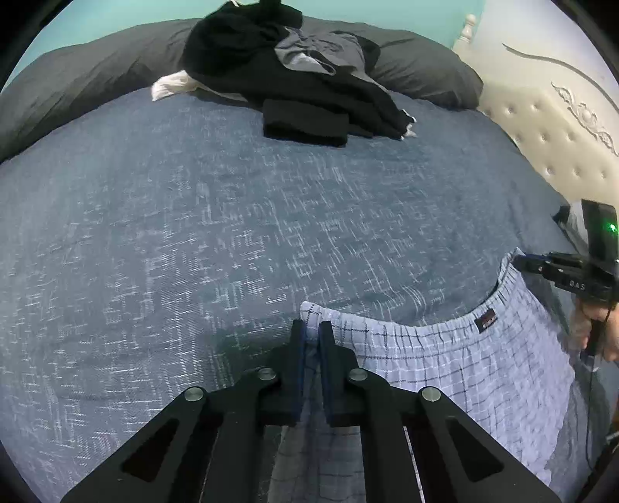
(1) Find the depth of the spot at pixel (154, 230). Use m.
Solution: 0.157 m.
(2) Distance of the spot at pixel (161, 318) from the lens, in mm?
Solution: 123 mm.
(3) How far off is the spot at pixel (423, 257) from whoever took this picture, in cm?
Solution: 20.0 cm.
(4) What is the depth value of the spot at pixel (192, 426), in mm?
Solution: 49 mm.
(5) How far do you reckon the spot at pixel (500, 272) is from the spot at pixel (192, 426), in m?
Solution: 0.305 m.
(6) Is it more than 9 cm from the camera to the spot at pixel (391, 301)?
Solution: Yes.
